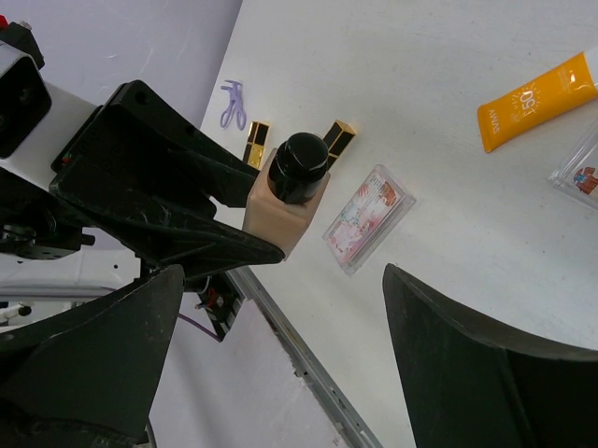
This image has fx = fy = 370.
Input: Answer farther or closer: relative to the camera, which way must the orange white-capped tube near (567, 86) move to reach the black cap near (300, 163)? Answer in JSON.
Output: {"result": "closer"}
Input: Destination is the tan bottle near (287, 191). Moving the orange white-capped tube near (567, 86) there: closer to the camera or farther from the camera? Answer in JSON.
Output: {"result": "closer"}
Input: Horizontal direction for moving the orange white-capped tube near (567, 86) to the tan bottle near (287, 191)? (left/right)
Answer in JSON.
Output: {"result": "left"}
